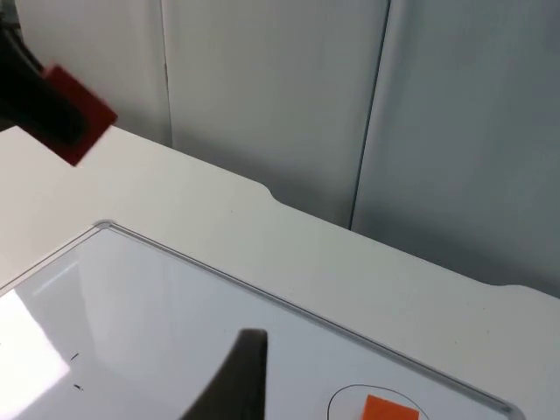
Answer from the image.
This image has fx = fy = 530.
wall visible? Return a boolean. true
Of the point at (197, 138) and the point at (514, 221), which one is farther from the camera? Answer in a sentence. Between the point at (514, 221) and the point at (197, 138), the object deeper in the scene is the point at (197, 138).
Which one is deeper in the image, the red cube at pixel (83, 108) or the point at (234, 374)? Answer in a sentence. Seen from the camera, of the point at (234, 374) and the red cube at pixel (83, 108) the further one is the red cube at pixel (83, 108).
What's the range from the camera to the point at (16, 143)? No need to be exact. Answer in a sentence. As far as I can tell, the point at (16, 143) is 95 cm from the camera.
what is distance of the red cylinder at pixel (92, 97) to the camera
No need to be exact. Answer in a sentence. I don't see a red cylinder.
